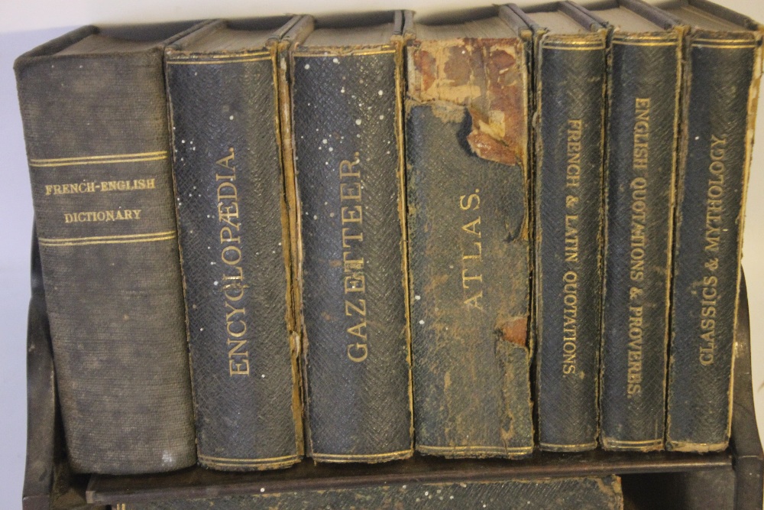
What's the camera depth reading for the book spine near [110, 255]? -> 0.395 m
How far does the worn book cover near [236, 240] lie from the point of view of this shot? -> 0.393 m
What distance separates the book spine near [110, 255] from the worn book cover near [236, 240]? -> 0.043 m
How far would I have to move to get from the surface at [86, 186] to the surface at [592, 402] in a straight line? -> 0.188 m
